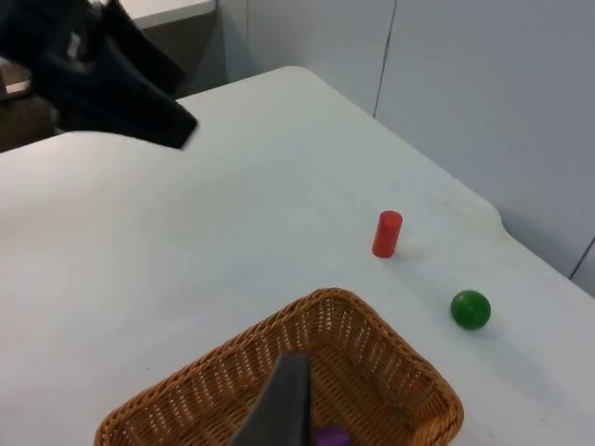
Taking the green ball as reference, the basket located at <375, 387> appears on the left side in the photo.
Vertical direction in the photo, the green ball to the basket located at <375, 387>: down.
